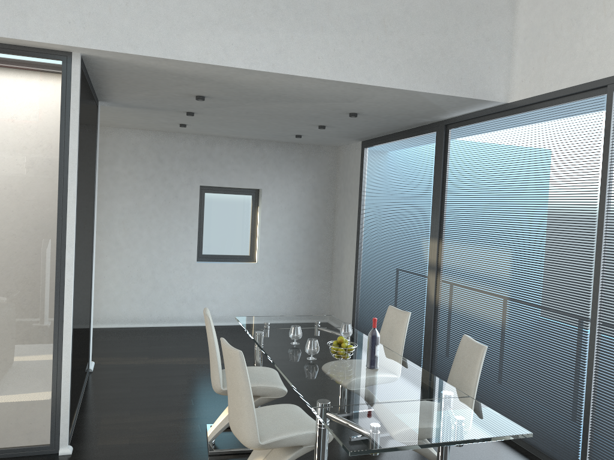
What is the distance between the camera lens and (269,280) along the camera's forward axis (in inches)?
310

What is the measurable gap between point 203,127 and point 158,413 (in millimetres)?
3654

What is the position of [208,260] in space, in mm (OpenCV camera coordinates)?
(-1435, 452, 7786)

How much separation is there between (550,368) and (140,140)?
569 cm

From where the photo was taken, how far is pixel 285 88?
425 centimetres

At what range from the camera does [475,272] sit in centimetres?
477

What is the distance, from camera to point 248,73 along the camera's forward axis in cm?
385

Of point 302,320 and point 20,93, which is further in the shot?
point 302,320

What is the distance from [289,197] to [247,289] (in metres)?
1.49

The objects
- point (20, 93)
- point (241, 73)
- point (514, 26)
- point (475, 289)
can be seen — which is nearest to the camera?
point (20, 93)

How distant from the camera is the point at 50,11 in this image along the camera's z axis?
3.32 m

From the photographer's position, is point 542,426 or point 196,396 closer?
point 542,426

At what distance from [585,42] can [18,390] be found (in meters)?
4.48

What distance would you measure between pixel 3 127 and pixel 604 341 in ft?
13.4

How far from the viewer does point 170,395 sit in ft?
15.7

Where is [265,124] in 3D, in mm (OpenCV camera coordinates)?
(-480, -1230, 6213)

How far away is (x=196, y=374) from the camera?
5437mm

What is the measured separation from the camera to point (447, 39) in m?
4.18

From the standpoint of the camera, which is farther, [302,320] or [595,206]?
[302,320]

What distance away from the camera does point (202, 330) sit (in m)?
7.32

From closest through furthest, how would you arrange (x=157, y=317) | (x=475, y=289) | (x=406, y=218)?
1. (x=475, y=289)
2. (x=406, y=218)
3. (x=157, y=317)

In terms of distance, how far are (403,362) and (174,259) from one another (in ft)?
15.1

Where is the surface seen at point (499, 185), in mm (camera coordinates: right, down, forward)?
(1617, -370, 4460)
